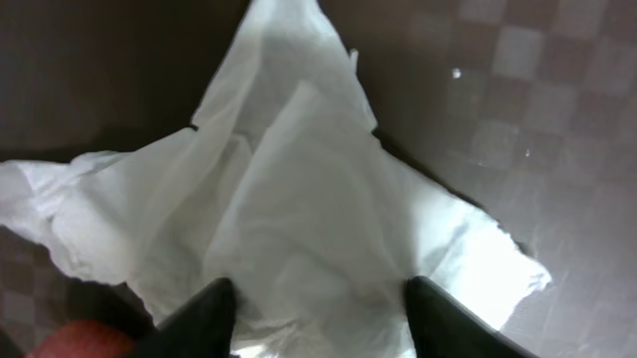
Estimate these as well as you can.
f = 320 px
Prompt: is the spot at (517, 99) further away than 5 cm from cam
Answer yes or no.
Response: yes

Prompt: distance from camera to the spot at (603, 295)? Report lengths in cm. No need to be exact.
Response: 10 cm

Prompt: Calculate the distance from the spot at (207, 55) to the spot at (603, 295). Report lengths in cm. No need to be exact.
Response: 14 cm

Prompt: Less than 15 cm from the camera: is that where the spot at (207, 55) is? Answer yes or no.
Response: yes

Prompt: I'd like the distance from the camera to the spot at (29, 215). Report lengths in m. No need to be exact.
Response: 0.10 m

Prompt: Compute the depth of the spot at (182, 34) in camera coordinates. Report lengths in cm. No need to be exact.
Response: 9 cm

